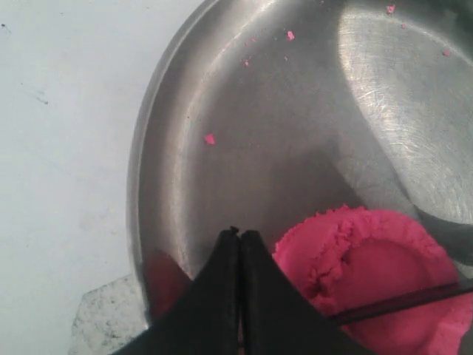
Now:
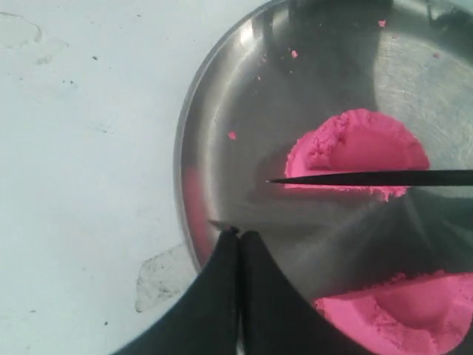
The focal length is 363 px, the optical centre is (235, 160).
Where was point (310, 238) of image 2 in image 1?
hidden
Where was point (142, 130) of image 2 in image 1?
[99, 106]
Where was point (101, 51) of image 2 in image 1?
out of view
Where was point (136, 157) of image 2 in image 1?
[87, 143]
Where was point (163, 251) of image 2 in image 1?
[115, 280]
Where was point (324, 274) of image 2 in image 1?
hidden
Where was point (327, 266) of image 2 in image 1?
hidden
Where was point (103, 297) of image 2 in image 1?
[23, 344]
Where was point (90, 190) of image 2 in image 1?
[14, 185]
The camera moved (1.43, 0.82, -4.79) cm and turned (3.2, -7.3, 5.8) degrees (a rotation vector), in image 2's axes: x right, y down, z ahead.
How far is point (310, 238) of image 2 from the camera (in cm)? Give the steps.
In image 1: hidden, so can't triangulate
Estimated depth ≈ 18.6 cm
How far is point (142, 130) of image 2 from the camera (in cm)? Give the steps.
In image 1: (99, 106)
Lens distortion: small
Without the rotation = (99, 106) rotated by (-3.2, 7.3, -5.8) degrees = (147, 139)
Disparity in y = 139 − 130 = 9 px, too small to triangulate
Estimated depth ≈ 19.9 cm
